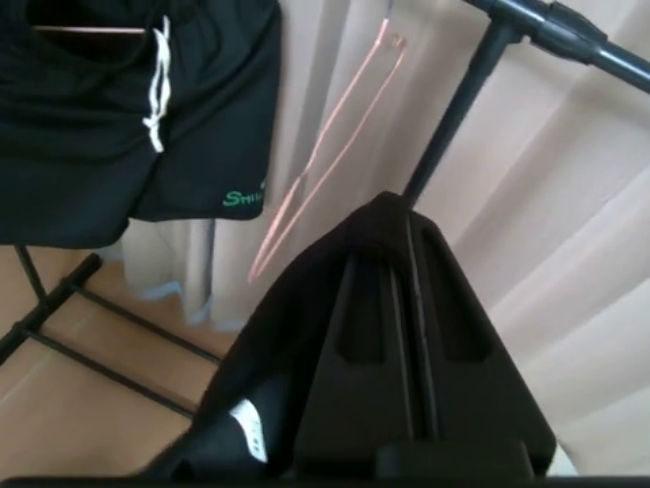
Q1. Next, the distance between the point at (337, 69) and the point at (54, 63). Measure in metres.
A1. 0.331

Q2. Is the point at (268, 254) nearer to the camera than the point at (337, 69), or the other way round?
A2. point at (337, 69)

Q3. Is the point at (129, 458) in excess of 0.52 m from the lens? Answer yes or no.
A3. Yes

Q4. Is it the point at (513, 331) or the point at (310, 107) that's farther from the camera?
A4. point at (513, 331)

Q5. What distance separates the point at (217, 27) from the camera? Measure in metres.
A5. 0.550

